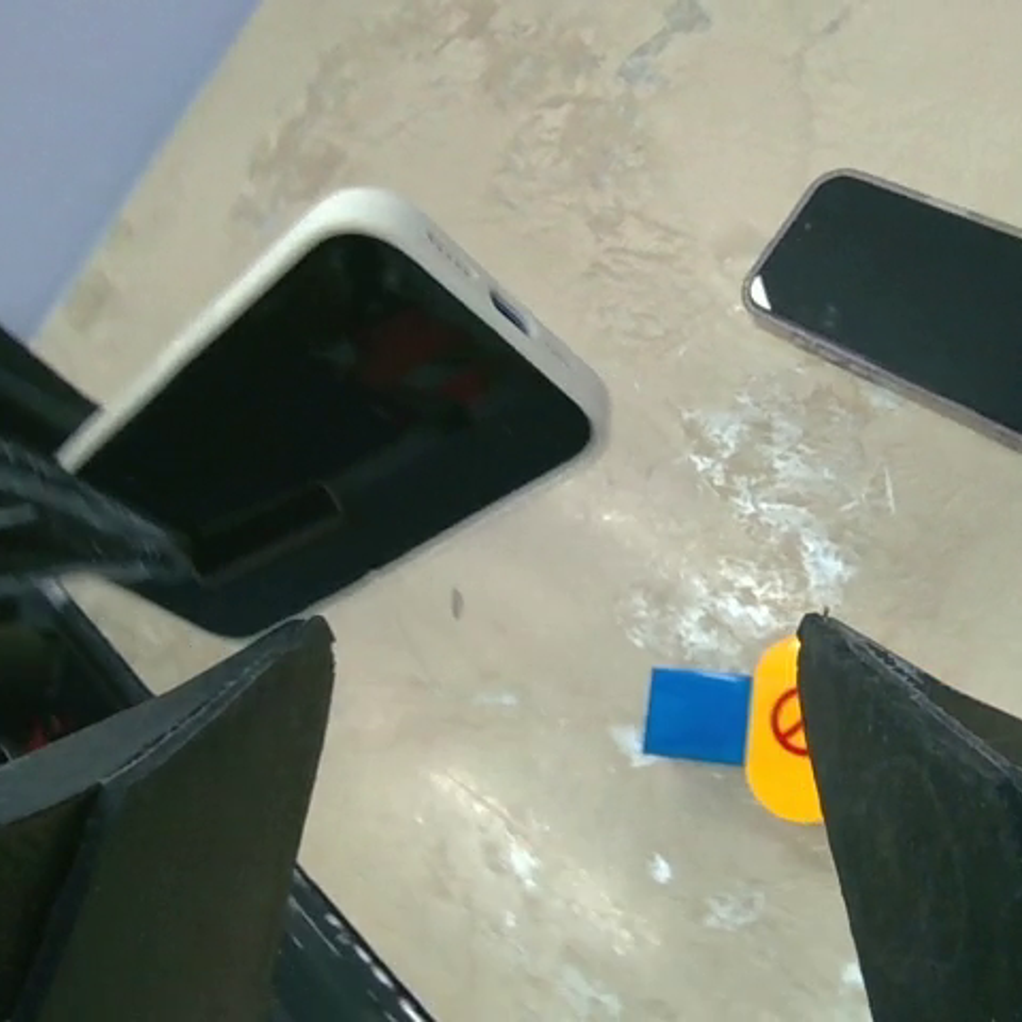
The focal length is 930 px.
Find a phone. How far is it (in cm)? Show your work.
Position in the image: (341, 414)
Edge pixels: (202, 314), (425, 548)
Size in pixels = √((425 − 202)² + (548 − 314)²) = 323 px
Physical size ≈ 7.5 cm
Depth = focal length × physical size / size in pixels = 930 × 7.5 / 323 = 21.6 cm
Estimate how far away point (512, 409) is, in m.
0.194
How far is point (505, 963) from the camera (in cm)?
36.7
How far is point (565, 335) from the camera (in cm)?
44.7
